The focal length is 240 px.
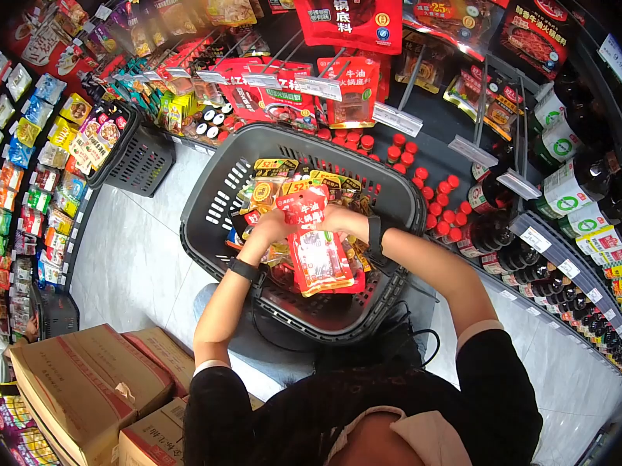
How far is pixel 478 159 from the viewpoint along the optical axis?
304 mm

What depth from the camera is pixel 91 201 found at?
1.19 m

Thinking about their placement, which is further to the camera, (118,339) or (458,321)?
(118,339)

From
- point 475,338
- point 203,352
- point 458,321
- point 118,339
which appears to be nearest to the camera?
point 475,338

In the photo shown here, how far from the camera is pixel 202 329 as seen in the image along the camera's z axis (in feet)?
1.14

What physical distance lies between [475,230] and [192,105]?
48.81 inches

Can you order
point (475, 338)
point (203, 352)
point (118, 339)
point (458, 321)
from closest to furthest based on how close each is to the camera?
point (475, 338) < point (458, 321) < point (203, 352) < point (118, 339)

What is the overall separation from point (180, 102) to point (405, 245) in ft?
3.80

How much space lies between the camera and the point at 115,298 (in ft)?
3.49

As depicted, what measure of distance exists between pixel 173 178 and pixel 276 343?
1.07 meters

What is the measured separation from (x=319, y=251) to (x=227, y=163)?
330 millimetres

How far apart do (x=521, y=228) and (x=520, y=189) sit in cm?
14.8

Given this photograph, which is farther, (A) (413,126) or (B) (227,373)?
(A) (413,126)

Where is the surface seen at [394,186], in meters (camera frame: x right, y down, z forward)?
(0.181, -0.100, 0.489)

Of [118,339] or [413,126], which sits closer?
[413,126]

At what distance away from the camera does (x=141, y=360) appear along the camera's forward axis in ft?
2.07

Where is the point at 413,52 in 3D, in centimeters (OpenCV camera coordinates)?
(26.7, -46.6, 44.5)

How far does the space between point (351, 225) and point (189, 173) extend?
101.6cm

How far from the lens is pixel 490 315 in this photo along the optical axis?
0.24 m

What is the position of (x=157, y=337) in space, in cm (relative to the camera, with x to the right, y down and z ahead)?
(-70.1, 47.6, 85.6)

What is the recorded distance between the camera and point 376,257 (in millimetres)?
415

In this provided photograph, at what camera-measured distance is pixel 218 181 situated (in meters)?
0.59

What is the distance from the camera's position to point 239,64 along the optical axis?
0.45m
